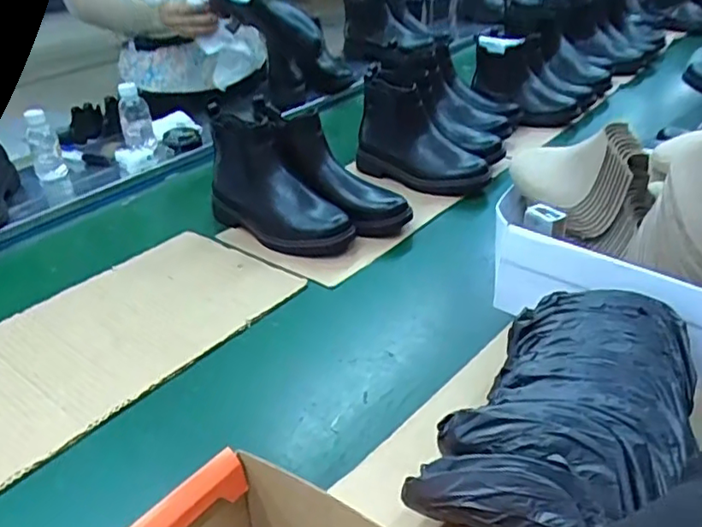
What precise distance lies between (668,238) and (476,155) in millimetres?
498

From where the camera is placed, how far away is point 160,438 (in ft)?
2.00

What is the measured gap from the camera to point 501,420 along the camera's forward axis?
44.9cm

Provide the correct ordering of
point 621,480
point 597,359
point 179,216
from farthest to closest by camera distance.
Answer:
point 179,216, point 597,359, point 621,480

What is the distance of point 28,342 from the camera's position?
742 millimetres

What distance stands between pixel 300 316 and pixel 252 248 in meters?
0.20

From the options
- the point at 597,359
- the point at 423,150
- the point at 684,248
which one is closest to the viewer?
the point at 597,359

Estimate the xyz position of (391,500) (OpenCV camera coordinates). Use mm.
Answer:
(33, 195, 505)

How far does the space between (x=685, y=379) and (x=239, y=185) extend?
0.64 m

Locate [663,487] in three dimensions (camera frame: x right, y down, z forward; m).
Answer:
(0.221, 0.158, 0.434)

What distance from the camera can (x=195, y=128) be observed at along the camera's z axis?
123.2 centimetres

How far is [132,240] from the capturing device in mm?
1319

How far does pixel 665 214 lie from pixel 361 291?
0.36 m

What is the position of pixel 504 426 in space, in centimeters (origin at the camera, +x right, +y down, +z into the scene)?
(11.2, 11.9, 44.7)

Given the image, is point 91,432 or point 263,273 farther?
point 263,273

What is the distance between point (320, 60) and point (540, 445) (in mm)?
1161

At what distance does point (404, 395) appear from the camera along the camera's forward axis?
657 millimetres

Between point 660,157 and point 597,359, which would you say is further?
point 660,157

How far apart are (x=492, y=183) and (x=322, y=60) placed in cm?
56.6

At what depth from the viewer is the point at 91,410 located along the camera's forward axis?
64.0 cm

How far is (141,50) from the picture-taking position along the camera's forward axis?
135.7 cm

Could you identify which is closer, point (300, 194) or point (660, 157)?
point (660, 157)

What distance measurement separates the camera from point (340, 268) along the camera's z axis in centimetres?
84.3
